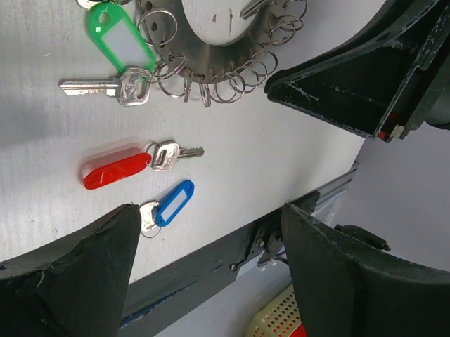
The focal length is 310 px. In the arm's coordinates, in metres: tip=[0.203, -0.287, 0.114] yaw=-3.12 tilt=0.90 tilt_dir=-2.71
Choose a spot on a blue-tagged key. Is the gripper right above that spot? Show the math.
Blue-tagged key: at (174, 201)
Spot straight below the gripper: (123, 161)
Gap right in the picture ≈ 0.043 m
Gap up in the picture ≈ -0.059 m
Picture right, in the arm's axes = (cos(yaw), sin(yaw)) = (cos(-3.12), sin(-3.12)) = (-1.000, -0.022)
Picture up, in the arm's axes = (-sin(yaw), cos(yaw)) = (0.022, -1.000)
Move = gap right × picture right + gap up × picture up = 0.043 × (-1.000, -0.022) + (-0.059) × (0.022, -1.000) = (-0.044, 0.058) m
Target = tip + move = (0.203, -0.287) + (-0.044, 0.058) = (0.159, -0.229) m
Distance to move = √((-0.044)² + 0.058²) = 0.073 m
Lined up (within 0.02 m)? 0.073 ≥ 0.02, so no
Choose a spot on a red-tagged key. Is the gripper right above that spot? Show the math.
Red-tagged key: at (121, 168)
Spot straight below the gripper: (123, 161)
Gap right in the picture ≈ -0.001 m
Gap up in the picture ≈ -0.006 m
Picture right, in the arm's axes = (cos(yaw), sin(yaw)) = (cos(-3.12), sin(-3.12)) = (-1.000, -0.022)
Picture up, in the arm's axes = (-sin(yaw), cos(yaw)) = (0.022, -1.000)
Move = gap right × picture right + gap up × picture up = -0.001 × (-1.000, -0.022) + (-0.006) × (0.022, -1.000) = (0.001, 0.006) m
Target = tip + move = (0.203, -0.287) + (0.001, 0.006) = (0.204, -0.281) m
Distance to move = √(0.001² + 0.006²) = 0.006 m
Lined up (within 0.02 m)? 0.006 < 0.02, so yes
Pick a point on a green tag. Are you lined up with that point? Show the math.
Green tag: at (117, 38)
Spot straight below the gripper: (123, 161)
Gap right in the picture ≈ 0.006 m
Gap up in the picture ≈ 0.070 m
Picture right, in the arm's axes = (cos(yaw), sin(yaw)) = (cos(-3.12), sin(-3.12)) = (-1.000, -0.022)
Picture up, in the arm's axes = (-sin(yaw), cos(yaw)) = (0.022, -1.000)
Move = gap right × picture right + gap up × picture up = 0.006 × (-1.000, -0.022) + 0.070 × (0.022, -1.000) = (-0.004, -0.070) m
Target = tip + move = (0.203, -0.287) + (-0.004, -0.070) = (0.199, -0.357) m
Distance to move = √((-0.004)² + (-0.070)²) = 0.070 m
Lined up (within 0.02 m)? 0.070 ≥ 0.02, so no
